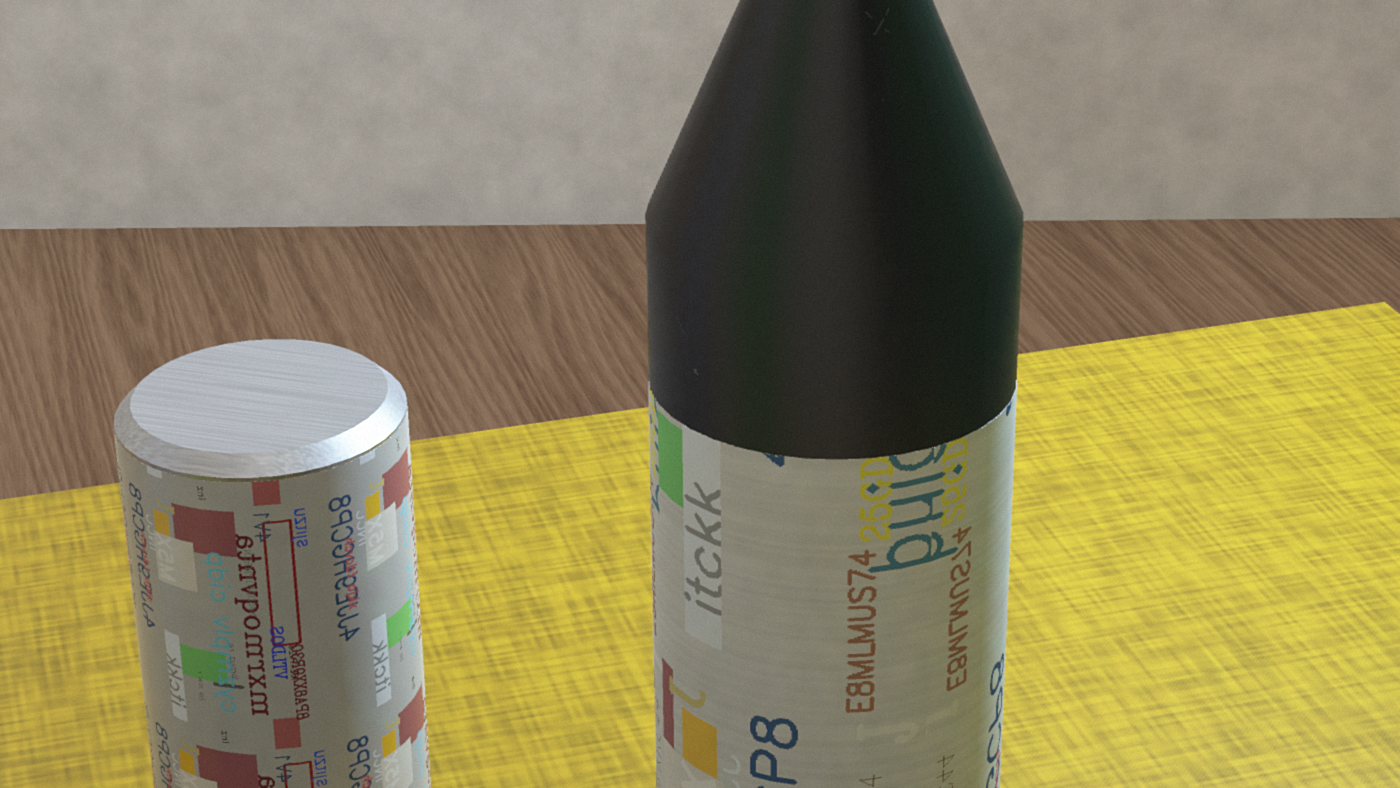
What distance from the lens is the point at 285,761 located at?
662mm

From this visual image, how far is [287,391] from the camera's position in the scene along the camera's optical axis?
658 millimetres

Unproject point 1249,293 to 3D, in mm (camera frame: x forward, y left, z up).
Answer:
(2874, -544, 100)

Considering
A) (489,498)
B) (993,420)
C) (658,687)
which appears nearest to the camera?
(993,420)

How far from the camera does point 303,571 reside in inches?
25.27

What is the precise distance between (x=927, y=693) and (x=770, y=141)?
0.122 metres

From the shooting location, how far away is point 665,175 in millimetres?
577

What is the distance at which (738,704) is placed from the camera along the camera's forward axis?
597 mm

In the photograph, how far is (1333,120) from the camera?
9.819ft

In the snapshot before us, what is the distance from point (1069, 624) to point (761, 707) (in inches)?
8.77

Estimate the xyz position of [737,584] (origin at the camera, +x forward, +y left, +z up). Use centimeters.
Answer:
(58.4, -0.8, -3.8)

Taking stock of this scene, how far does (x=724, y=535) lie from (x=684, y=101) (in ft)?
7.962

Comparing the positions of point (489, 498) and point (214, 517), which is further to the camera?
point (489, 498)

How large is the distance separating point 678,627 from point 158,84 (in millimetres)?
2466

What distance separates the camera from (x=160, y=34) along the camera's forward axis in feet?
9.695

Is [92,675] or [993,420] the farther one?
[92,675]

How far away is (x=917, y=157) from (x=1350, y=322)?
0.456 metres

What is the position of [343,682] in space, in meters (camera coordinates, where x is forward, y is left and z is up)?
(0.659, 0.081, -0.065)

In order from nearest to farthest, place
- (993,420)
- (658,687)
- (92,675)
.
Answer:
(993,420) → (658,687) → (92,675)

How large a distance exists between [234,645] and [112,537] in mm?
212

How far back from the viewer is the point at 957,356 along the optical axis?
1.850ft

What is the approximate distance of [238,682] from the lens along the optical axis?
653 millimetres

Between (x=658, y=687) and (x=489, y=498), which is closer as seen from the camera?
(x=658, y=687)
